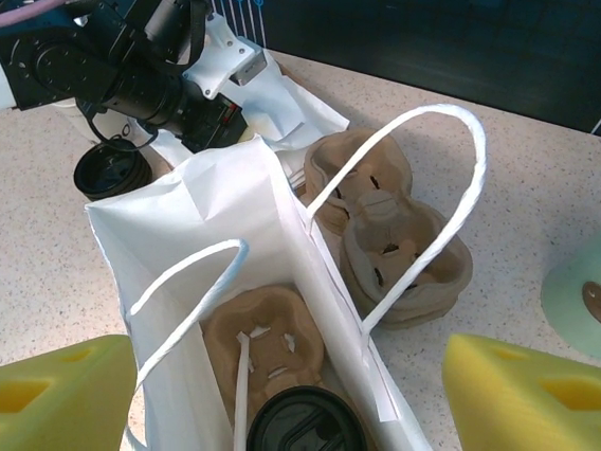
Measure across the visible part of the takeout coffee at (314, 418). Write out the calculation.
True size ≈ 7.6 cm
Opposite edges: (255, 418), (357, 418)
Apparent size = 357 - 255 = 102 px
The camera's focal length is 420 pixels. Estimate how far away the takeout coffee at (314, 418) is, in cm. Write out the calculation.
Distance from the camera = focal length × true size / apparent size = 420 × 7.6 / 102 = 31.3 cm
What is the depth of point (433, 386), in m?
0.403
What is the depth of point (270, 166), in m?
0.252
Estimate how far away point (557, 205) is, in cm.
49.3
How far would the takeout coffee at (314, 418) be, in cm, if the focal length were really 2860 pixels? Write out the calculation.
Distance from the camera = focal length × true size / apparent size = 2860 × 7.6 / 102 = 213.1 cm
